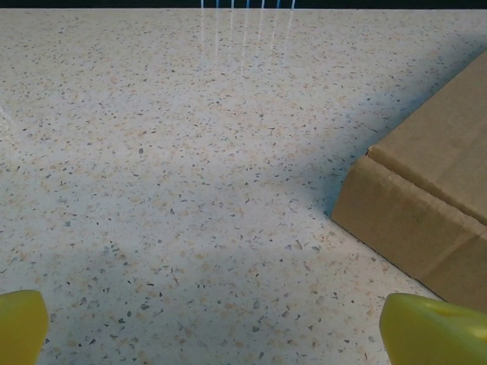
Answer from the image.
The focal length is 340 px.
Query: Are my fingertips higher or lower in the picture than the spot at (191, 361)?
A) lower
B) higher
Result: B
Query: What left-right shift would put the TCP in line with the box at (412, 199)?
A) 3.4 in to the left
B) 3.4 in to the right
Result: B
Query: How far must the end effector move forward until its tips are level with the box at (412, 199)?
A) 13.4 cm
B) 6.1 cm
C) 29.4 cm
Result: B
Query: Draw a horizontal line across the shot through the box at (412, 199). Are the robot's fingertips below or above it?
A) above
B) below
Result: B
